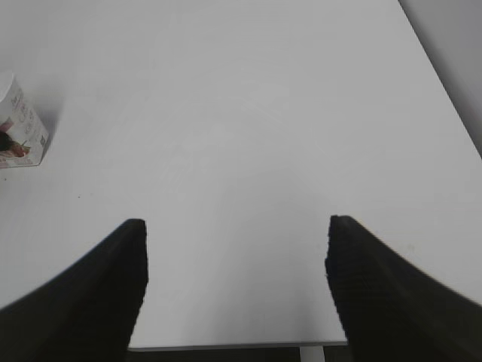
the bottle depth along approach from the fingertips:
283 mm
